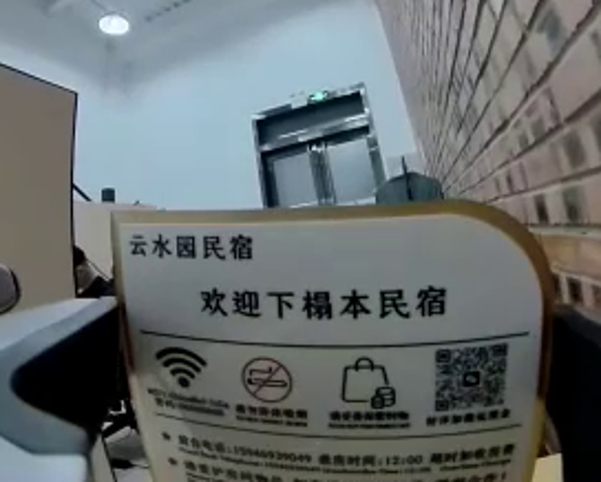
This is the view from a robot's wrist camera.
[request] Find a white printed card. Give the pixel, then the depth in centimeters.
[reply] (x=332, y=383), 8 cm
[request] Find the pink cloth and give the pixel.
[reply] pink cloth not visible
